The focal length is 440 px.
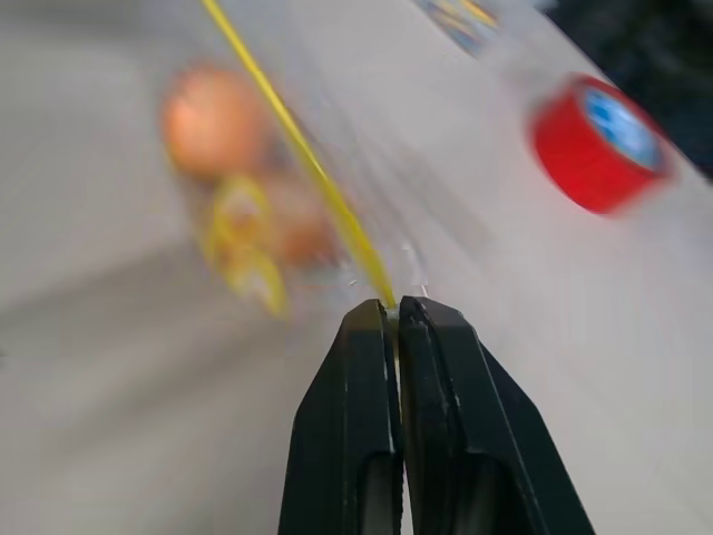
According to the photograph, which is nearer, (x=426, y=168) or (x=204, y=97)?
(x=204, y=97)

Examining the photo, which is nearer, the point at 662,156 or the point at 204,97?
the point at 204,97

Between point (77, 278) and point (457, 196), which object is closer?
point (77, 278)

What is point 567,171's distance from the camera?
33.9 centimetres

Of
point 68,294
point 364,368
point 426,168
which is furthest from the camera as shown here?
point 426,168

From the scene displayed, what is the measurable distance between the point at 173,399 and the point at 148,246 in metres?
0.062

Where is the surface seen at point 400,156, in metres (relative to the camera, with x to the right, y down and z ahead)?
(0.030, -0.069, 0.269)

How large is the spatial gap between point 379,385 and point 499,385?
0.018 metres

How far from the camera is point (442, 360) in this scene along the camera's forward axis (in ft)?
0.228

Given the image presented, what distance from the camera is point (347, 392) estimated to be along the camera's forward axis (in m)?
0.065

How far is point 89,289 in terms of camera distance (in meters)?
0.154

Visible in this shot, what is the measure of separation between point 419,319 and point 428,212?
0.180 m

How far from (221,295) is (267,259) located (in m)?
0.027

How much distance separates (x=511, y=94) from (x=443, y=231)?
0.205m

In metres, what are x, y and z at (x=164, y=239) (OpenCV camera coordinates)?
(-0.076, -0.012, 0.176)

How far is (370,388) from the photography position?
65 millimetres

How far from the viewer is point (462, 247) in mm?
253

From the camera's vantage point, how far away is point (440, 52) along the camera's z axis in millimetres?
362

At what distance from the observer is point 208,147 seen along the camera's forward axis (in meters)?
0.183

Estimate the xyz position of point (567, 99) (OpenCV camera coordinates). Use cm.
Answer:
(17.4, -13.5, 34.7)

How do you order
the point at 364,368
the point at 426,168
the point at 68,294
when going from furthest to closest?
the point at 426,168 → the point at 68,294 → the point at 364,368

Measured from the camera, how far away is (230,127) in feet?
0.608

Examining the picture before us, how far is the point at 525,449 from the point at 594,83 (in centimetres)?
39.2
